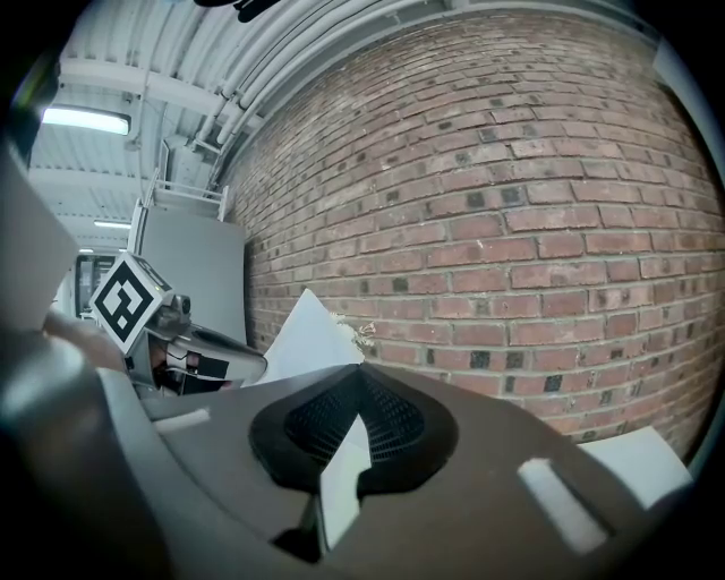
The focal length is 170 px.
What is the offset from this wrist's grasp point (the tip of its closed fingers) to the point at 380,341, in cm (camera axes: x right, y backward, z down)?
(5.4, -33.7, 9.9)

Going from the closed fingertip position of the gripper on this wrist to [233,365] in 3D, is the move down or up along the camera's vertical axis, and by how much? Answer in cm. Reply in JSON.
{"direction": "down", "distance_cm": 3.2}

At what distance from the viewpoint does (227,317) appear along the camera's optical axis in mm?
690

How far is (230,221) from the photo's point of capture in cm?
113.6

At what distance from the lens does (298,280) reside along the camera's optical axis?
0.624 meters

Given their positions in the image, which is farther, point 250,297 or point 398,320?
point 250,297

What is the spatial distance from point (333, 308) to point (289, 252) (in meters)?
0.320

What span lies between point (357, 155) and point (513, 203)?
470mm

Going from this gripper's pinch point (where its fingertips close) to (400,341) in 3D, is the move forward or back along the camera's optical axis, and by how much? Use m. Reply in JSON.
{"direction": "forward", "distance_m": 0.308}

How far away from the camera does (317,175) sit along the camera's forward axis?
58.2cm

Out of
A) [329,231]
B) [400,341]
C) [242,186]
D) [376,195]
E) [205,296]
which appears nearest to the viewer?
[400,341]

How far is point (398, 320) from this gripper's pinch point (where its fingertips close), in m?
0.328

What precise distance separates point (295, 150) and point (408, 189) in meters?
0.671

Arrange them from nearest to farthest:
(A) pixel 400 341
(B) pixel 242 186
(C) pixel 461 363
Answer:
(C) pixel 461 363
(A) pixel 400 341
(B) pixel 242 186

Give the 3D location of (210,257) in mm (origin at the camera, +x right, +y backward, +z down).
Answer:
(-699, -630, -125)

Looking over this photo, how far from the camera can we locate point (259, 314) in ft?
2.633

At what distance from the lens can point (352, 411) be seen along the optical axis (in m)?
0.094

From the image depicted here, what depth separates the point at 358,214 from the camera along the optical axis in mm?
481

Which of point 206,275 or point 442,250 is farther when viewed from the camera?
point 206,275

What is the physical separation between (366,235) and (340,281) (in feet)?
0.519

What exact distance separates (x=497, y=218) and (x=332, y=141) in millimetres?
635

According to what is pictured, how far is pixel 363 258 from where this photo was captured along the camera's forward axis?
470mm

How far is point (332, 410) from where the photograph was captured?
0.075 meters

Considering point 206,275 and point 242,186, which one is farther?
point 242,186

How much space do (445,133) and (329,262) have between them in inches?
19.95

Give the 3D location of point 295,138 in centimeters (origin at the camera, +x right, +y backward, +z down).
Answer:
(-34.6, -69.1, -75.4)

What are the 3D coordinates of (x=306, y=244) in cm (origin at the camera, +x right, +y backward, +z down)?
(-20.4, -60.1, -15.0)
